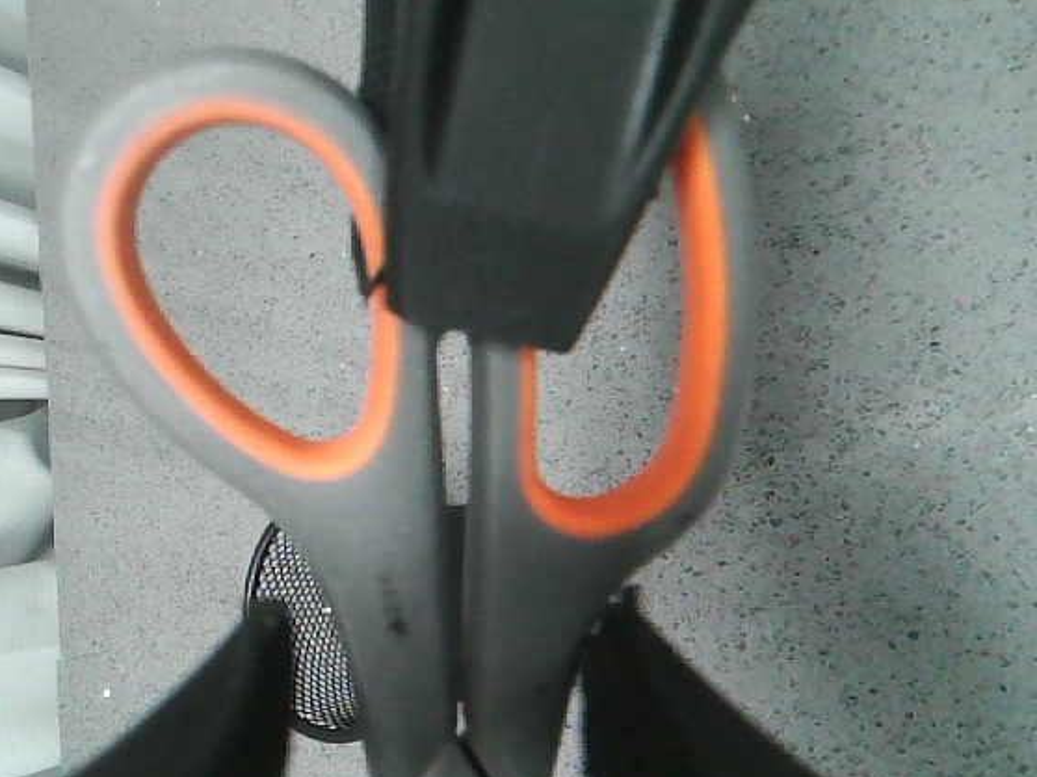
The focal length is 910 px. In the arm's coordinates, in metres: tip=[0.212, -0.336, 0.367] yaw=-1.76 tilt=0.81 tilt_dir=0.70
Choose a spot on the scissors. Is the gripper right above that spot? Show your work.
Scissors: pixel (407, 558)
Going straight down, the gripper lands at: (440, 667)
Offset right in the image ~ 0.011 m (measured in the arm's xy plane; from this camera angle, the point appears left of the landing spot)
Offset up in the image ~ 0.014 m
Image right, in the arm's axes = (cos(yaw), sin(yaw)) = (cos(-1.76), sin(-1.76)) = (-0.188, -0.982)
Image up, in the arm's axes = (-sin(yaw), cos(yaw)) = (0.982, -0.188)
Move = offset right * image right + offset up * image up = 0.011 * (-0.188, -0.982) + 0.014 * (0.982, -0.188) = (0.012, -0.013) m
Goal = tip + move = (0.212, -0.336) + (0.012, -0.013) = (0.224, -0.349) m
Length of the move = sqrt(0.012**2 + (-0.013)**2) = 0.018 m
Lined up (within 0.02 m)? 0.018 < 0.02, so yes
